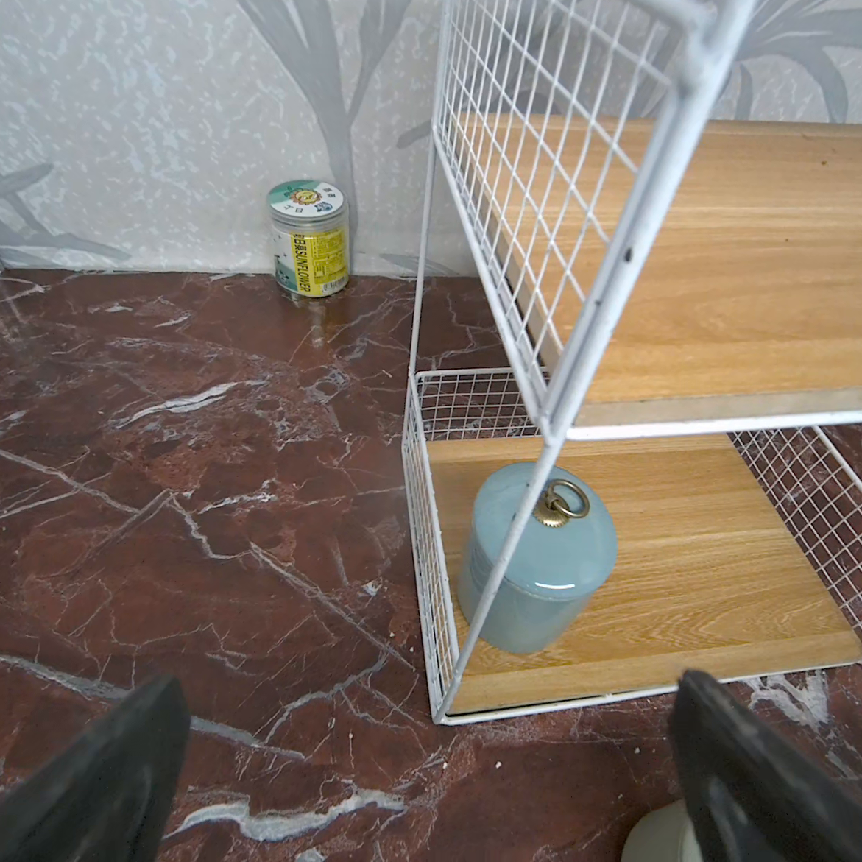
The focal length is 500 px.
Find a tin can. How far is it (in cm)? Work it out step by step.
Location: (308, 204)
Edges: (273, 242), (347, 234)
Size in the image = sqrt((347 - 273)**2 + (242 - 234)**2) = 74 px
Real size ~ 7.5 cm
Distance from the camera = focal length * real size / size in the image = 500 * 7.5 / 74 = 50.7 cm
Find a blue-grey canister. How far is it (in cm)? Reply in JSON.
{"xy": [564, 559], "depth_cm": 25.9}
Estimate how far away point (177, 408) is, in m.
0.426
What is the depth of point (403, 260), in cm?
60.7
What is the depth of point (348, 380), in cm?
46.7
